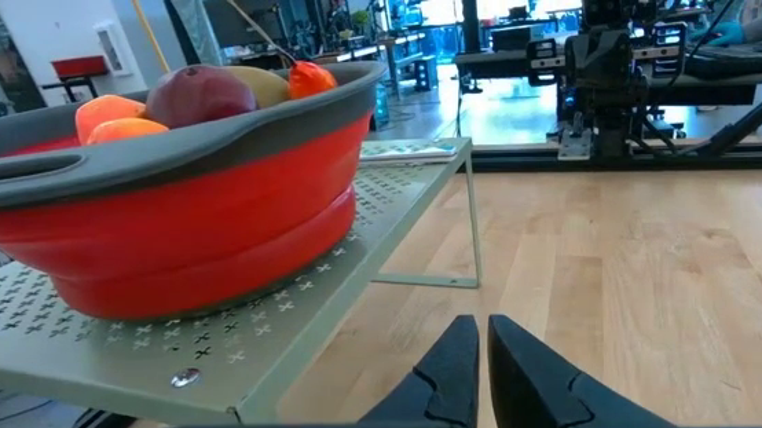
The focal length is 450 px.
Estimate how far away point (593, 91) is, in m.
0.68
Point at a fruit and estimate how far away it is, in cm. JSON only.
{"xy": [200, 95], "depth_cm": 17.5}
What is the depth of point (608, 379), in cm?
33.6
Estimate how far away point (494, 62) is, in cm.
122.4
